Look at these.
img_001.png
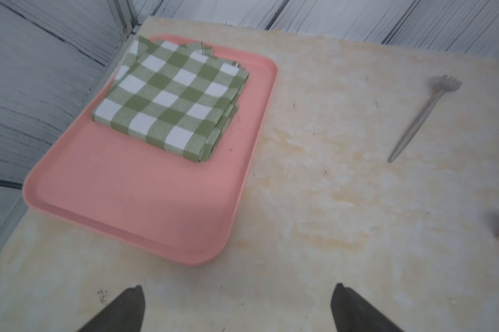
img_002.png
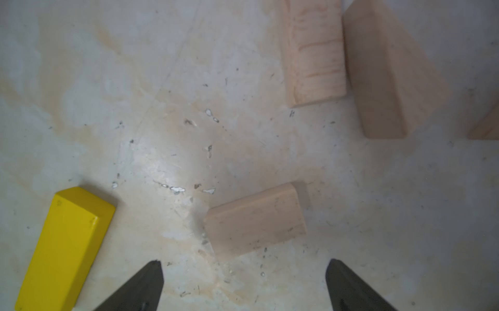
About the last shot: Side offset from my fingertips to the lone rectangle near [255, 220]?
Right: 0.5 centimetres.
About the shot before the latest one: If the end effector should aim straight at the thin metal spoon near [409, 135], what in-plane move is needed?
Right: 23.9 centimetres / up: 1.1 centimetres.
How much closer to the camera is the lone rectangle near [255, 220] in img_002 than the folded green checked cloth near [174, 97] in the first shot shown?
15.1 centimetres.
